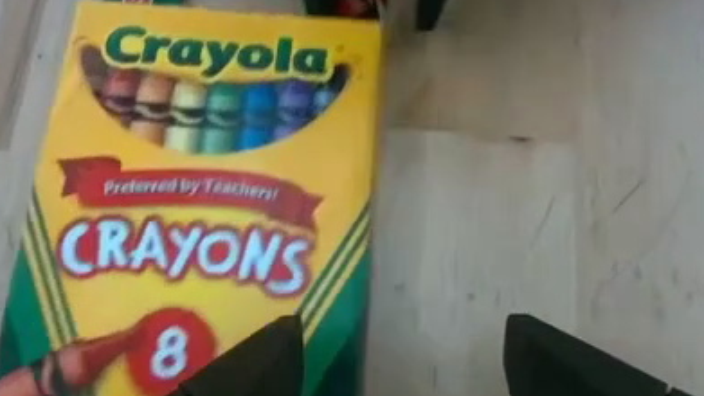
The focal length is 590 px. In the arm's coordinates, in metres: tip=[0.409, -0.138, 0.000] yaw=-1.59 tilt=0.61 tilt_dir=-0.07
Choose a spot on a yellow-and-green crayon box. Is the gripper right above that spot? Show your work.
Yellow-and-green crayon box: pixel (197, 229)
Where the gripper would land: (401, 341)
Offset right in the picture: about -0.042 m
Offset up in the picture: about 0.021 m
Picture right, in the arm's axes = (cos(yaw), sin(yaw)) = (cos(-1.59), sin(-1.59)) = (-0.019, -1.000)
Picture up, in the arm's axes = (-sin(yaw), cos(yaw)) = (1.000, -0.019)
Move = offset right * picture right + offset up * picture up = -0.042 * (-0.019, -1.000) + 0.021 * (1.000, -0.019) = (0.022, 0.042) m
New position = tip + move = (0.409, -0.138) + (0.022, 0.042) = (0.431, -0.096) m
Distance to move = sqrt(0.022^2 + 0.042^2) = 0.047 m
Lined up (within 0.02 m)? 0.047 >= 0.02, so no
